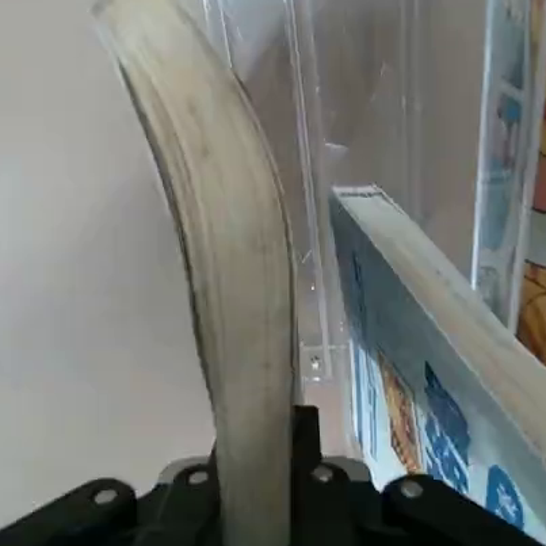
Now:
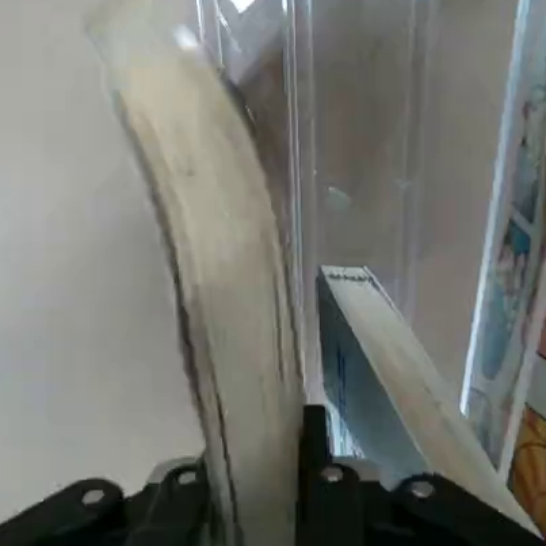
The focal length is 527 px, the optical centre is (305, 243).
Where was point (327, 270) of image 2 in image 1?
[338, 190]
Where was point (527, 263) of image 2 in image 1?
[520, 129]
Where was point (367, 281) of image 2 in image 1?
[377, 195]
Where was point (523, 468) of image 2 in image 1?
[530, 320]
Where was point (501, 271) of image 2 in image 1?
[498, 145]
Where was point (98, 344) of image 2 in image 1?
[125, 297]
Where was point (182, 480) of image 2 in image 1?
on the gripper
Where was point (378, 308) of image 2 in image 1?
[388, 214]
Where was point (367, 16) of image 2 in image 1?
out of view
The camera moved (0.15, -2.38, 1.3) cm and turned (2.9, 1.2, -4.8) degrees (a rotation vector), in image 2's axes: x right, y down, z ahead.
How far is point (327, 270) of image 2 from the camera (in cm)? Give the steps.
In image 1: (338, 190)
Lens distortion: small
Corrected for the turn = (338, 190) rotated by (-2.9, -1.2, 4.8) degrees = (330, 219)
Parallax in y = 219 - 270 = -51 px
Pixels from centre = 219 - 243 = -24 px
Depth = (focal length × move down - pixels from centre × move ahead) / parallax = (527 × (-2.38) - (-24) × 1.3) / (-51) = (-1254.26 - (-31.2)) / (-51) = -1223.06 / (-51) = 24.0 cm
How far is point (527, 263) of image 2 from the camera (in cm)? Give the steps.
In image 1: (520, 129)
Lens distortion: small
Corrected for the turn = (520, 129) rotated by (-2.9, -1.2, 4.8) degrees = (513, 175)
Parallax in y = 175 - 263 = -88 px
Pixels from centre = 175 - 243 = -68 px
Depth = (focal length × move down - pixels from centre × move ahead) / parallax = (527 × (-2.38) - (-68) × 1.3) / (-88) = (-1254.26 - (-88.4)) / (-88) = -1165.86 / (-88) = 13.2 cm
